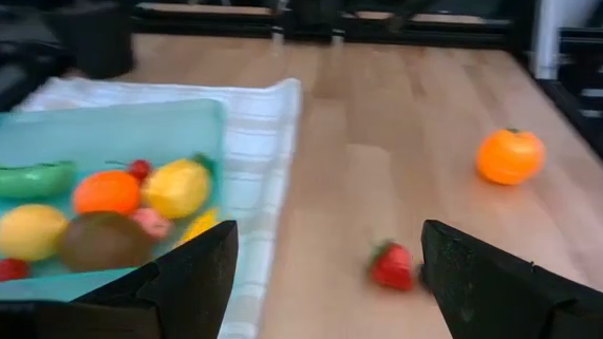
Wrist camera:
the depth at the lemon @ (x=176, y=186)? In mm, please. 273mm
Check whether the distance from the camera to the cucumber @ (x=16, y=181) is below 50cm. yes
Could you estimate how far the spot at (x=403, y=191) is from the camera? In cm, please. 33.8cm
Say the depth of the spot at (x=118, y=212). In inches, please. 10.8in
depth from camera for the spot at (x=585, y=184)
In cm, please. 35.1cm
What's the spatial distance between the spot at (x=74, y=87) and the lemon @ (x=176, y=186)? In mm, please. 316mm
